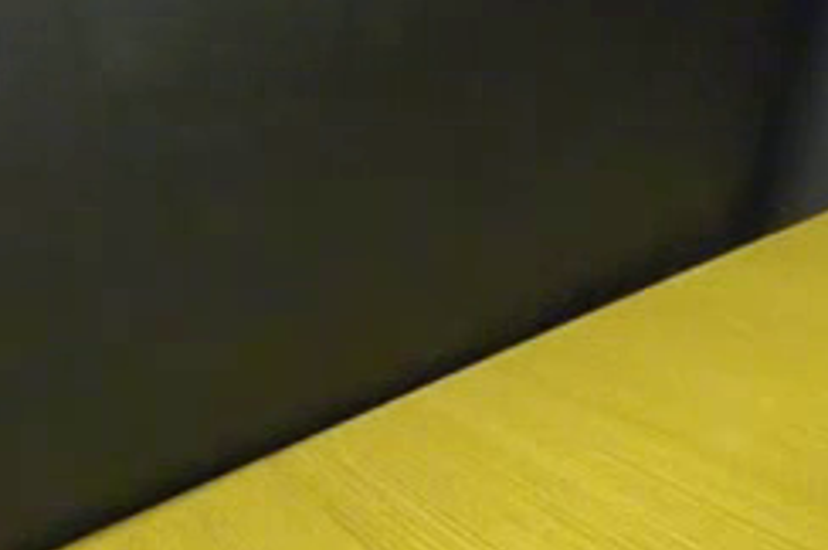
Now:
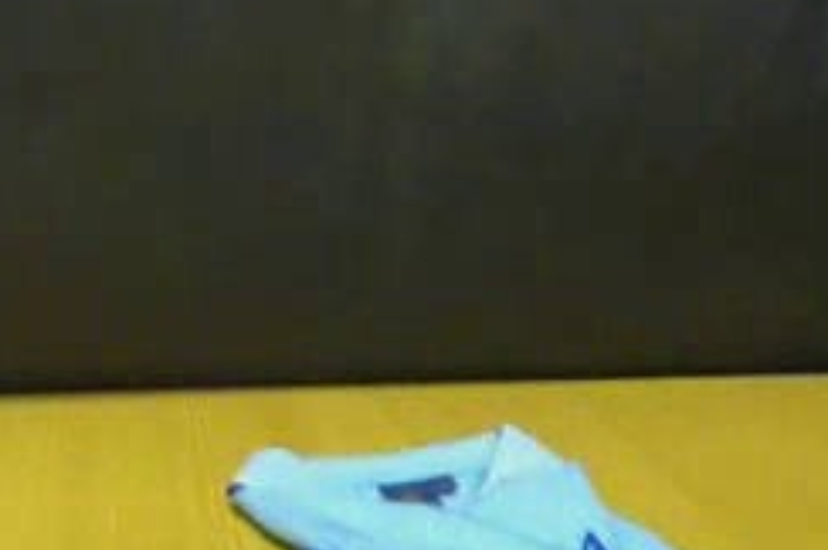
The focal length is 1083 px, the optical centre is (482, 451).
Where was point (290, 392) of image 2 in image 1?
out of view
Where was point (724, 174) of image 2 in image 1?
[330, 87]
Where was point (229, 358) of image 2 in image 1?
out of view
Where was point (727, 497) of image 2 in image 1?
out of view
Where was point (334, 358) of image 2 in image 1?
out of view
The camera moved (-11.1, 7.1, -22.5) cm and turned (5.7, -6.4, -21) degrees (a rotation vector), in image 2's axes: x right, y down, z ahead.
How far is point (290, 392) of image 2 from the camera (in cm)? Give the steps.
In image 1: out of view, so can't triangulate
Estimated depth ~ 62.1 cm
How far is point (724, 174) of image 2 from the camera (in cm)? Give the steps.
In image 1: (330, 87)
Lens distortion: too large to triangulate
Estimated depth ~ 64.9 cm
